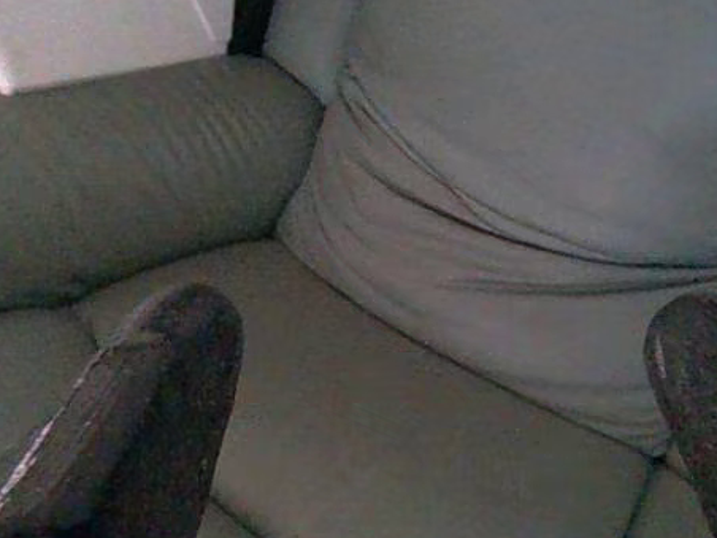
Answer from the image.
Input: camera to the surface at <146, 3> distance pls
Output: The depth is 69.1 centimeters.
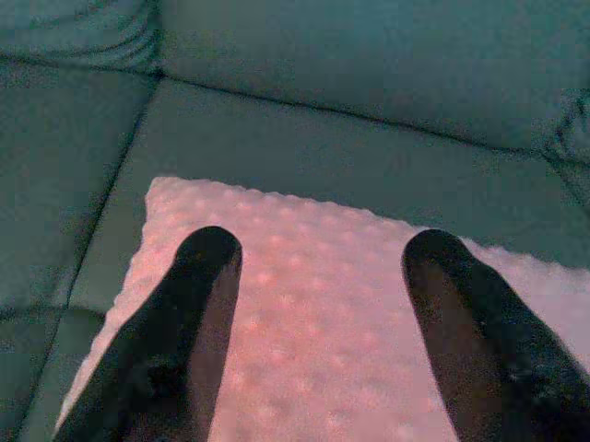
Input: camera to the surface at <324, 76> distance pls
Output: The depth is 39.5 centimeters.
